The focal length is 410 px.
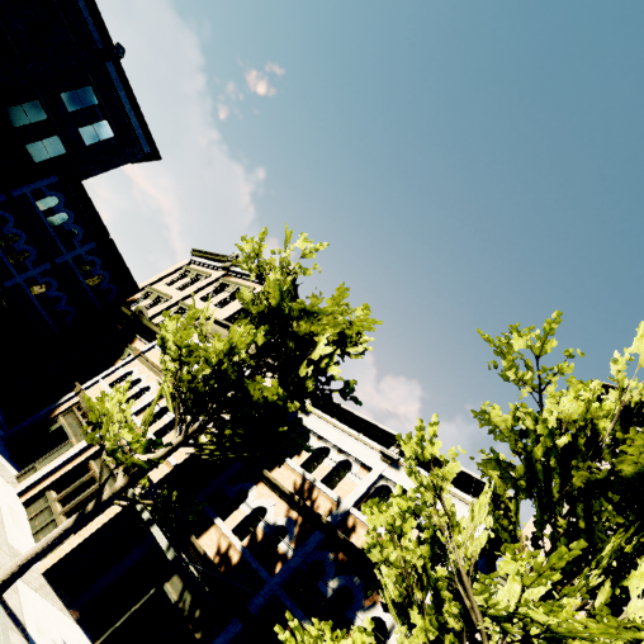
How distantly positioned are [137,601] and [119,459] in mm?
5637

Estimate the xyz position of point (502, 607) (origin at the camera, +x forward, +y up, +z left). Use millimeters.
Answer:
(4387, -3088, -1927)

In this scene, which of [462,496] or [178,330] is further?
[462,496]

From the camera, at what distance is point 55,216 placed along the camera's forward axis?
22.7 metres

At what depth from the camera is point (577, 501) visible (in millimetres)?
5759

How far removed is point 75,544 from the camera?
10.4 meters

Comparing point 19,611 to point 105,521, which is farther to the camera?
point 105,521

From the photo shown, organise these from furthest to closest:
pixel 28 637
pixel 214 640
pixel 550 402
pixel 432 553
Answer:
pixel 214 640 > pixel 28 637 > pixel 550 402 > pixel 432 553

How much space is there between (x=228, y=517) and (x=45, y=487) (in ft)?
20.7

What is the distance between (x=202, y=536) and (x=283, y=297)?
7661 mm

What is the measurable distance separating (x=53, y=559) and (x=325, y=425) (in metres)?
8.70

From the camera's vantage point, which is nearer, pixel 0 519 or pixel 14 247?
pixel 0 519

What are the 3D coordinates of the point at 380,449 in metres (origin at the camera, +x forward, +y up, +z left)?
(12.51, -3.96, -1.77)

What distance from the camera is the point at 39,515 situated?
11835mm

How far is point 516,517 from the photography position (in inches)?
261

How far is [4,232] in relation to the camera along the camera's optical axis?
21037 millimetres

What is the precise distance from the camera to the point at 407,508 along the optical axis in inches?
248

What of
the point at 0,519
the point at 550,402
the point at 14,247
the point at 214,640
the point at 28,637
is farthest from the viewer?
the point at 14,247

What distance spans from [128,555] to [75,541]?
5.50ft

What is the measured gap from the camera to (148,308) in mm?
24659

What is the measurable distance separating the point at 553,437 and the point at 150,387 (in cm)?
1441

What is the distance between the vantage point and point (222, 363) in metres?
8.82

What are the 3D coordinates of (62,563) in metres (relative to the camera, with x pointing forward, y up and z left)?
(10.25, -6.51, 6.99)
